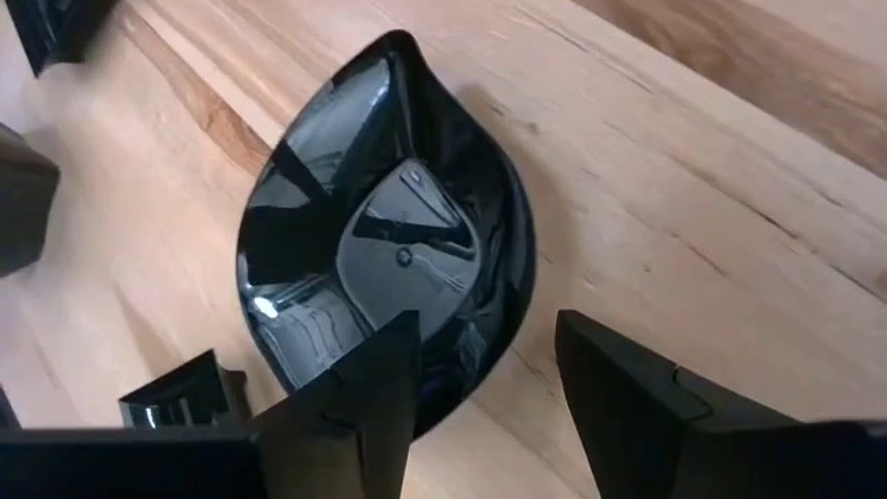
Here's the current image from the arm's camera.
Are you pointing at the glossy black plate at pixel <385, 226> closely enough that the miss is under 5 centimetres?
Yep.
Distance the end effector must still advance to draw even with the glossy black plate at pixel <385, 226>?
0.5 centimetres from the fingertips.
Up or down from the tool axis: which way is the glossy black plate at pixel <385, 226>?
Move the gripper up.
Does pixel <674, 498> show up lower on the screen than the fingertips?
Yep.
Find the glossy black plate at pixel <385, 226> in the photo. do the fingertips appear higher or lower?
The fingertips are lower in the photo.
